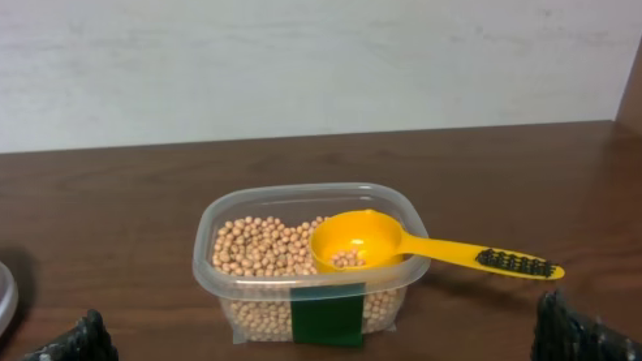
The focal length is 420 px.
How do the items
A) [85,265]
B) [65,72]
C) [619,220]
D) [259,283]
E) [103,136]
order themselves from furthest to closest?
[103,136] → [65,72] → [619,220] → [85,265] → [259,283]

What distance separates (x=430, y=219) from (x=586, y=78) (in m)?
0.393

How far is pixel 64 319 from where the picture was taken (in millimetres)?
314

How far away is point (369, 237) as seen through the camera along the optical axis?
30.5cm

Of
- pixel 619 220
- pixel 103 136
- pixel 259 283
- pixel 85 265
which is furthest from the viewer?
pixel 103 136

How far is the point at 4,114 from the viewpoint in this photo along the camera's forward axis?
55.6cm

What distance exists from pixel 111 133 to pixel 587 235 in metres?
0.590

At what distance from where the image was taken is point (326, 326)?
0.910ft

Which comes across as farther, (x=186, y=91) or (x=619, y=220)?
(x=186, y=91)

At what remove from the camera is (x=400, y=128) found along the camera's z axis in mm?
634

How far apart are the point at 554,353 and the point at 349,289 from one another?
18.0cm

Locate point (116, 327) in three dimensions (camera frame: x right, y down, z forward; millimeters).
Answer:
(-153, 110, 307)

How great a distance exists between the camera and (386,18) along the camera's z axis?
55.8cm

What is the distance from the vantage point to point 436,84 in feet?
1.999

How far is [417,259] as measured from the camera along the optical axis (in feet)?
0.880

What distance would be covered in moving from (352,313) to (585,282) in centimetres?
21.5

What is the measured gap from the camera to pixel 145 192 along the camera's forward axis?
1.592ft

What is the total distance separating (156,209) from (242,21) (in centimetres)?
25.9

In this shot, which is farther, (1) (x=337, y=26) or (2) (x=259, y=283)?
(1) (x=337, y=26)

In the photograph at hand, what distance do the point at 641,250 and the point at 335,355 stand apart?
0.305m

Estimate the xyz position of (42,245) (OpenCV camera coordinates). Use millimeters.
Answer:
(-268, 63, 396)

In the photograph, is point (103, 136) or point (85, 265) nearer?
point (85, 265)

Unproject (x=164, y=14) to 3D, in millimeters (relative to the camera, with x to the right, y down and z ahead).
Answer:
(-193, -204, 524)
